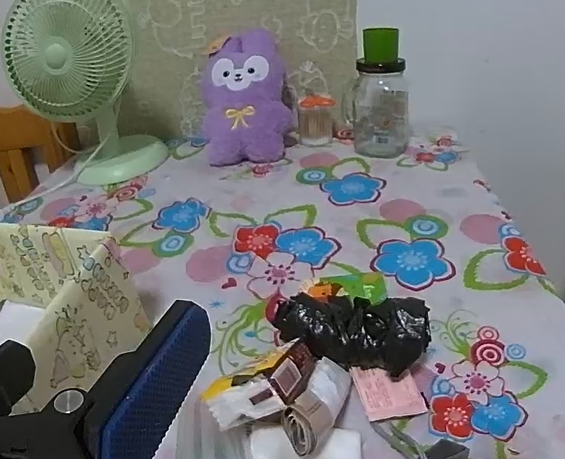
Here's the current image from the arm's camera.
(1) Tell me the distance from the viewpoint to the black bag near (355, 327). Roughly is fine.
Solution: 0.29 m.
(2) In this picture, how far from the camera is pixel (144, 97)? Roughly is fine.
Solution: 0.78 m.
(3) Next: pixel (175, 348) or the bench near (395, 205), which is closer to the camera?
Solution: Pixel (175, 348).
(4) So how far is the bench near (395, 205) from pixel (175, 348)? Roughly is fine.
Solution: 0.45 m.
